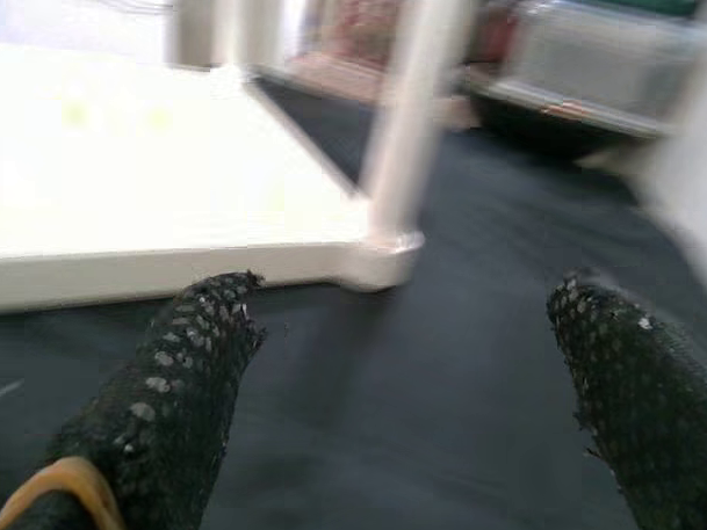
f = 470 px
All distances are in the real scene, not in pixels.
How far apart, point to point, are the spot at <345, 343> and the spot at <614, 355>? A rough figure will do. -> 25 centimetres
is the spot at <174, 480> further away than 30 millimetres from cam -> yes
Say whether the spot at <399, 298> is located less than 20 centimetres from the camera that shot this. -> no
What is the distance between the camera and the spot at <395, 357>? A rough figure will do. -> 32 centimetres
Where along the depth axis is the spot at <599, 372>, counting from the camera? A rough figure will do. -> 8 centimetres
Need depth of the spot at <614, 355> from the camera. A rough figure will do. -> 8 centimetres
